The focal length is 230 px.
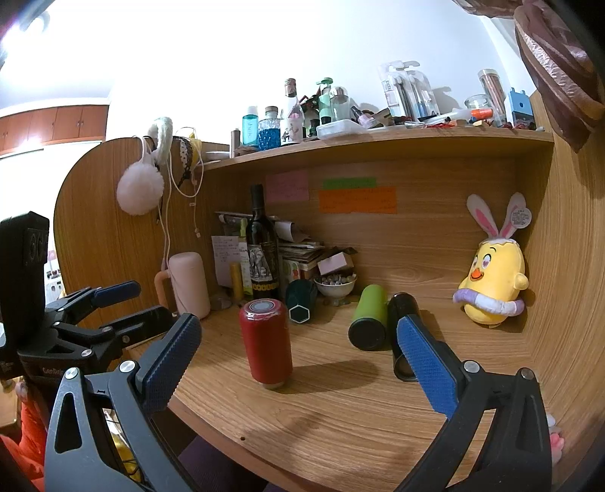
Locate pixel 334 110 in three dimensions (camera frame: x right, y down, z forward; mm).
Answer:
(85, -317, 449)

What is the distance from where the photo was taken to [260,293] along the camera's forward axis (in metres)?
0.555

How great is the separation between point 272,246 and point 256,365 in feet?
1.005

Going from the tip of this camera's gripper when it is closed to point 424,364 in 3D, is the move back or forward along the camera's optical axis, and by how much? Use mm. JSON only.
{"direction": "back", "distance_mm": 51}

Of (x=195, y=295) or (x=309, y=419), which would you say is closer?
(x=309, y=419)

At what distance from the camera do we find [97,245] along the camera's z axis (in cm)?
36.5

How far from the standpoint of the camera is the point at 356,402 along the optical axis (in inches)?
10.20

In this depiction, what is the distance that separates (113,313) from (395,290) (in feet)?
2.326

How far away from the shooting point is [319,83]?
0.492m

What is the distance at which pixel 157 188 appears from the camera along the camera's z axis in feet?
1.416

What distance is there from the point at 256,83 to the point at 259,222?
55.5 cm

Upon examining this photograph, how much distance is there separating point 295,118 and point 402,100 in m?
0.261

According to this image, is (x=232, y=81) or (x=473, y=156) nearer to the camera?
(x=473, y=156)

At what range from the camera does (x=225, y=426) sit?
22.5 centimetres

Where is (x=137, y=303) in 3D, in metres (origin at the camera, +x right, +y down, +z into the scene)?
(-0.381, 0.124, 0.453)

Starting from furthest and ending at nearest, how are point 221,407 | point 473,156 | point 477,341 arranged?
point 473,156 > point 477,341 > point 221,407

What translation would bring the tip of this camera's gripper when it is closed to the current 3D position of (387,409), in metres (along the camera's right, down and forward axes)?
(0.116, 0.168, 0.107)

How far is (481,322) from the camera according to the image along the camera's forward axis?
343 mm

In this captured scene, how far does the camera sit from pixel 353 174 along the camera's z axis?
22.61 inches

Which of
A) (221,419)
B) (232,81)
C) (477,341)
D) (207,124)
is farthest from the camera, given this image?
(207,124)

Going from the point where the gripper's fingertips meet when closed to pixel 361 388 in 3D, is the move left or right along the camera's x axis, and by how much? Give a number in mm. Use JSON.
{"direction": "right", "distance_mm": 92}

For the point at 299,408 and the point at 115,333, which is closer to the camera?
the point at 115,333

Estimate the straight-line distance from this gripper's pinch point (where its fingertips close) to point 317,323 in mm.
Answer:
379

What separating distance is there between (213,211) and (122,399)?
0.645 metres

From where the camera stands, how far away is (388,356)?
34.7cm

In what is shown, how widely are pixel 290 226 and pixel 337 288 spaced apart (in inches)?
7.47

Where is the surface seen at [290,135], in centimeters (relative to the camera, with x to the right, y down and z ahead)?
(-1.2, -23.4, 43.0)
